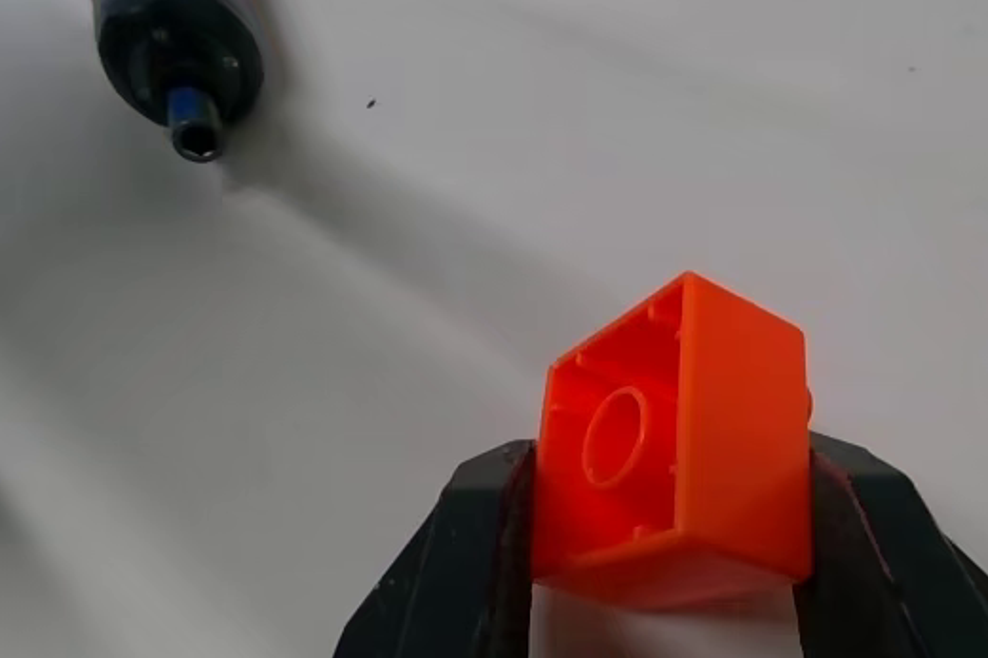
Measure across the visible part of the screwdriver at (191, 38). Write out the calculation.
True size: about 3.6 cm
Opposite edges: (102, 60), (259, 22)
Apparent size = sqrt((259 - 102)^2 + (60 - 22)^2) = 162 px
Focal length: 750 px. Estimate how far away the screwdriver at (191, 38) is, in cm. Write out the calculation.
Distance from the camera = focal length * true size / apparent size = 750 * 3.6 / 162 = 16.7 cm
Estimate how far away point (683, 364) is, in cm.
8.1
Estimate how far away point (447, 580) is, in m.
0.068
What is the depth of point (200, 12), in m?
0.167
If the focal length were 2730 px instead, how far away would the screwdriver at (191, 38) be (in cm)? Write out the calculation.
Distance from the camera = focal length * true size / apparent size = 2730 * 3.6 / 162 = 60.7 cm
